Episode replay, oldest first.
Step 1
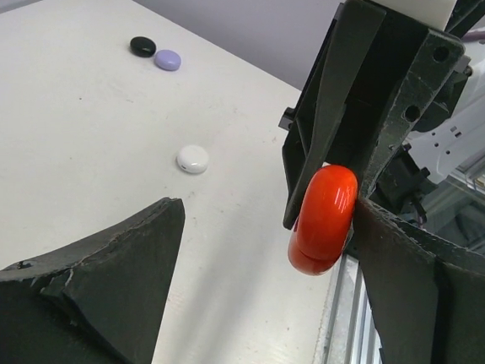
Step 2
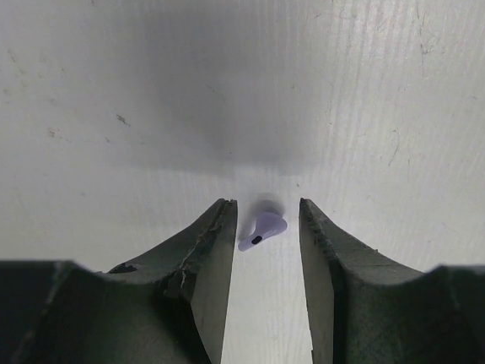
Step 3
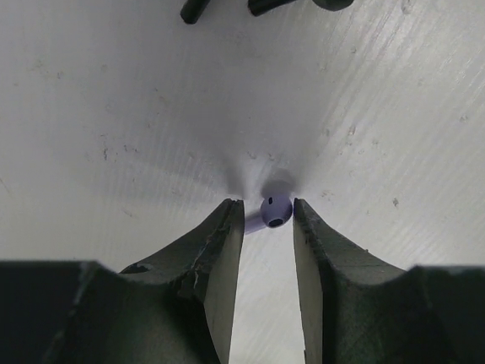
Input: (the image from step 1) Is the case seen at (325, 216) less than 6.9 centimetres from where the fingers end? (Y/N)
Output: Y
